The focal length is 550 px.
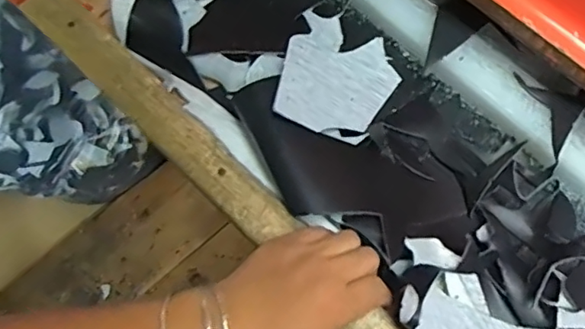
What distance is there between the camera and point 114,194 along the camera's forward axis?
1375 millimetres

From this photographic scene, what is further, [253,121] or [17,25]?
[17,25]

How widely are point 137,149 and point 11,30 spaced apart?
437 millimetres

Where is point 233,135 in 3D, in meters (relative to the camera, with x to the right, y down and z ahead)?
(-0.050, -0.026, 0.487)

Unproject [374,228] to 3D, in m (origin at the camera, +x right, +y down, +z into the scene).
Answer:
(0.067, 0.051, 0.446)

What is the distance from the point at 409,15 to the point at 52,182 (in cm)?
94.2

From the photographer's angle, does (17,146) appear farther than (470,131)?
Yes

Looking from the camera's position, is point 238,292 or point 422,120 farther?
point 422,120

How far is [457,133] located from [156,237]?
1.01 m

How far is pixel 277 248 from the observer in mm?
402

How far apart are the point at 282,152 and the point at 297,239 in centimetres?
9.2

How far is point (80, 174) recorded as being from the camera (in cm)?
124.2

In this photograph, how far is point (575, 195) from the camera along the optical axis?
47.5 cm

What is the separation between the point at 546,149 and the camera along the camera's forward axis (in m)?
0.47

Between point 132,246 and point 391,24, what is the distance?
1028mm

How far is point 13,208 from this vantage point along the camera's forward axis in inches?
60.81

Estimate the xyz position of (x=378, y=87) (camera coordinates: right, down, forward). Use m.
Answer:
(0.083, -0.074, 0.513)

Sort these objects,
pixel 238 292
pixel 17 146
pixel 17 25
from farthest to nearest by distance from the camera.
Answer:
1. pixel 17 146
2. pixel 17 25
3. pixel 238 292

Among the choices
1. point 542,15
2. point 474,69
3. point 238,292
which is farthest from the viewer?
point 474,69

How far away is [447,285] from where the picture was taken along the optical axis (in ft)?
1.44

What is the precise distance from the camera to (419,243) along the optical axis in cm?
44.2

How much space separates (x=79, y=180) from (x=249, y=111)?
34.94 inches

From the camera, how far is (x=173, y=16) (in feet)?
1.68
